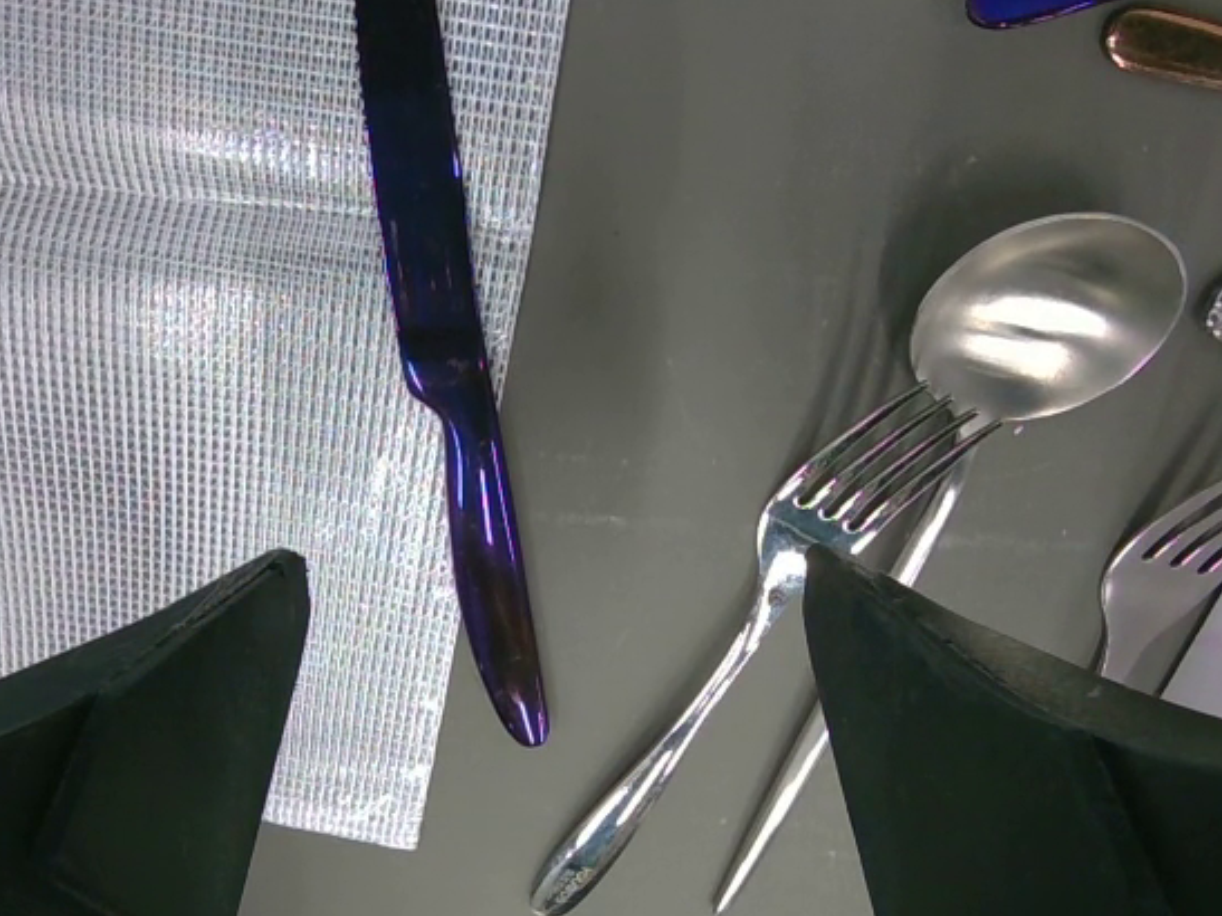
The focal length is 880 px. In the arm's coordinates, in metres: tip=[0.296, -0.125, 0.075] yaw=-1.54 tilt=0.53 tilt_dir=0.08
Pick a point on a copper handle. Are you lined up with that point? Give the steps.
Copper handle: at (1162, 43)
Going straight down, the gripper lands at: (561, 453)
Gap right in the picture ≈ 0.115 m
Gap up in the picture ≈ 0.087 m
Picture right, in the arm's axes = (cos(yaw), sin(yaw)) = (cos(-1.54), sin(-1.54)) = (0.031, -1.000)
Picture up, in the arm's axes = (-sin(yaw), cos(yaw)) = (1.000, 0.031)
Move = gap right × picture right + gap up × picture up = 0.115 × (0.031, -1.000) + 0.087 × (1.000, 0.031) = (0.091, -0.112) m
New position = tip + move = (0.296, -0.125) + (0.091, -0.112) = (0.387, -0.237) m
Distance to move = √(0.091² + (-0.112)²) = 0.144 m
Lined up (within 0.02 m)? 0.144 ≥ 0.02, so no
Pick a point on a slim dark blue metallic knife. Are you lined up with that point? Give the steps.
Slim dark blue metallic knife: at (396, 18)
Going straight down, the gripper lands at: (561, 453)
Gap right in the picture ≈ -0.031 m
Gap up in the picture ≈ 0.093 m
Picture right, in the arm's axes = (cos(yaw), sin(yaw)) = (cos(-1.54), sin(-1.54)) = (0.031, -1.000)
Picture up, in the arm's axes = (-sin(yaw), cos(yaw)) = (1.000, 0.031)
Move = gap right × picture right + gap up × picture up = -0.031 × (0.031, -1.000) + 0.093 × (1.000, 0.031) = (0.092, 0.034) m
New position = tip + move = (0.296, -0.125) + (0.092, 0.034) = (0.388, -0.091) m
Distance to move = √(0.092² + 0.034²) = 0.098 m
Lined up (within 0.02 m)? 0.098 ≥ 0.02, so no
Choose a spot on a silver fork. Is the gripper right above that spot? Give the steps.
Silver fork: at (863, 479)
Going straight down, the gripper lands at: (561, 453)
Gap right in the picture ≈ 0.070 m
Gap up in the picture ≈ -0.005 m
Picture right, in the arm's axes = (cos(yaw), sin(yaw)) = (cos(-1.54), sin(-1.54)) = (0.031, -1.000)
Picture up, in the arm's axes = (-sin(yaw), cos(yaw)) = (1.000, 0.031)
Move = gap right × picture right + gap up × picture up = 0.070 × (0.031, -1.000) + (-0.005) × (1.000, 0.031) = (-0.003, -0.070) m
New position = tip + move = (0.296, -0.125) + (-0.003, -0.070) = (0.293, -0.195) m
Distance to move = √((-0.003)² + (-0.070)²) = 0.070 m
Lined up (within 0.02 m)? 0.070 ≥ 0.02, so no
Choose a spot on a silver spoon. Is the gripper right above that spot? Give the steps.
Silver spoon: at (1066, 300)
Going straight down, the gripper lands at: (561, 453)
Gap right in the picture ≈ 0.098 m
Gap up in the picture ≈ 0.040 m
Picture right, in the arm's axes = (cos(yaw), sin(yaw)) = (cos(-1.54), sin(-1.54)) = (0.031, -1.000)
Picture up, in the arm's axes = (-sin(yaw), cos(yaw)) = (1.000, 0.031)
Move = gap right × picture right + gap up × picture up = 0.098 × (0.031, -1.000) + 0.040 × (1.000, 0.031) = (0.043, -0.097) m
New position = tip + move = (0.296, -0.125) + (0.043, -0.097) = (0.339, -0.222) m
Distance to move = √(0.043² + (-0.097)²) = 0.106 m
Lined up (within 0.02 m)? 0.106 ≥ 0.02, so no
